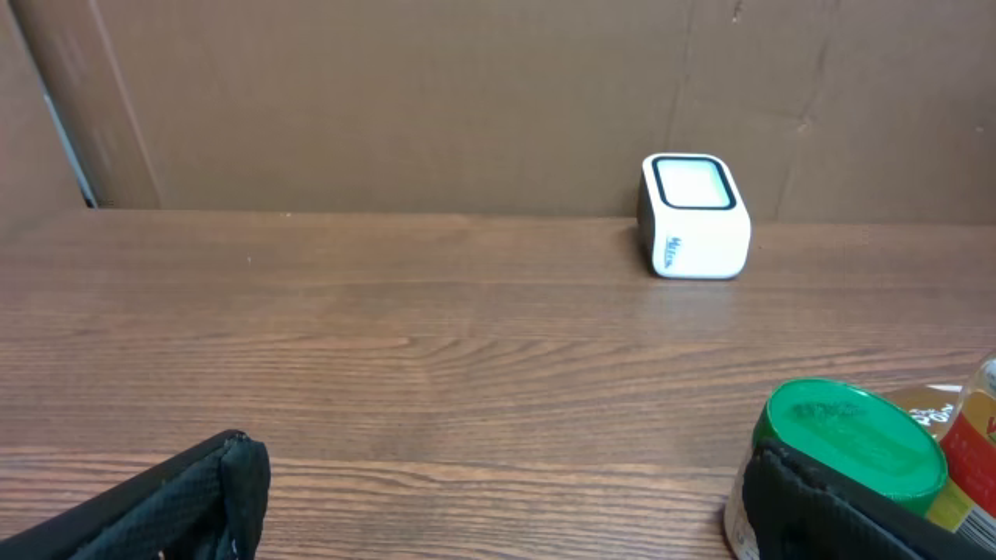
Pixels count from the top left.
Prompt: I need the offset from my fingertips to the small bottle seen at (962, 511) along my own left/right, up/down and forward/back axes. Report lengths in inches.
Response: right: 7.5 inches, down: 4.1 inches and forward: 2.9 inches

